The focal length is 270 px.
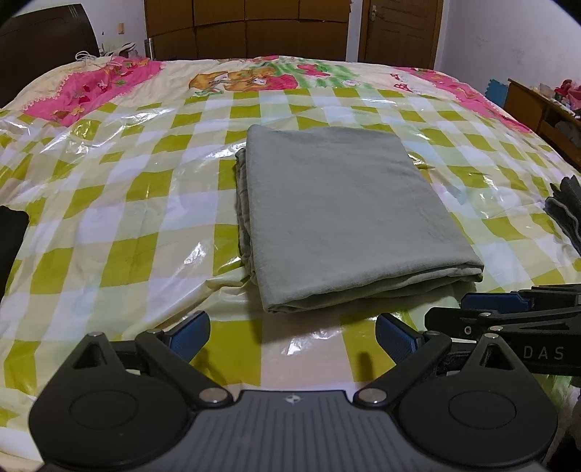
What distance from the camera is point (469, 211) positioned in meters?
0.279

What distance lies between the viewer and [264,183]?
217 mm

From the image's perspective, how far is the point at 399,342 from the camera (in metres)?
0.114

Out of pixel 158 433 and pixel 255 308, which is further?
pixel 255 308

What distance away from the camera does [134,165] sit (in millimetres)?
312

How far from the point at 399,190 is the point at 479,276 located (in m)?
0.115

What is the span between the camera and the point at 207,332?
0.138 metres

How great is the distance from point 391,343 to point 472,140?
19.05 inches

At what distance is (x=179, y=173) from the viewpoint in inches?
11.37

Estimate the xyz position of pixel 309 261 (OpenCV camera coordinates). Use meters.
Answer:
(0.011, 0.005, 0.178)

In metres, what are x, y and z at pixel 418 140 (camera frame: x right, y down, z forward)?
(0.208, -0.186, 0.384)

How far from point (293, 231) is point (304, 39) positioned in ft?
7.456

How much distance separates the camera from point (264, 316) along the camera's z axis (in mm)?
188

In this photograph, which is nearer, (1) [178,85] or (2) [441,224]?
(2) [441,224]

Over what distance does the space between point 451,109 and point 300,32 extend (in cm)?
185.9

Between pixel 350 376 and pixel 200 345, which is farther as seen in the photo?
pixel 350 376

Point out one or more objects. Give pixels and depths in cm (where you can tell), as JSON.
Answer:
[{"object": "green-and-white checked plastic sheet", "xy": [120, 225], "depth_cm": 23.9}, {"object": "dark garment", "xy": [568, 214]}, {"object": "grey-green pants", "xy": [338, 214], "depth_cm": 21.5}]

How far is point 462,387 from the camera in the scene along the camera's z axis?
0.176 feet
